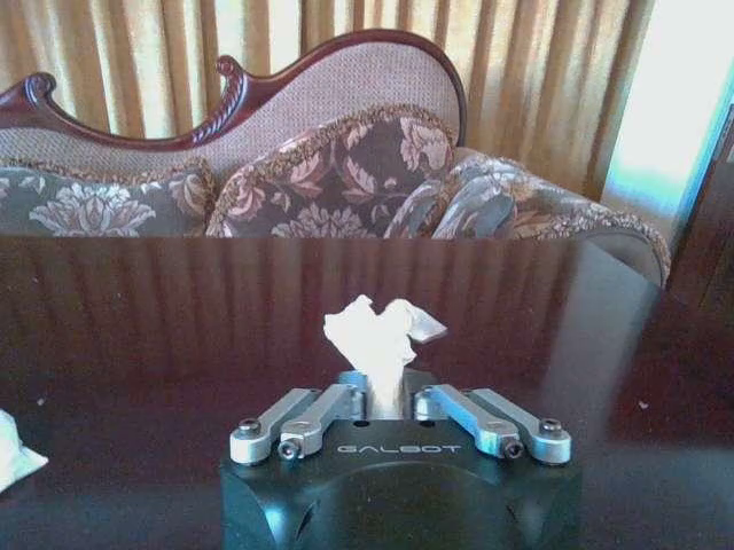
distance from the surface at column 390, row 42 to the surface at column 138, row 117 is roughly 1.17 m
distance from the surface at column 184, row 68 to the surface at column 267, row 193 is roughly 0.97 m
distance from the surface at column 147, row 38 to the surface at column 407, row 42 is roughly 1.08 m
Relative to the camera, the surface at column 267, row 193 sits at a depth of 1.29 m.
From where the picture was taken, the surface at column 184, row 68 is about 1.86 m away.
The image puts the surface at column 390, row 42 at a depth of 1.44 m.
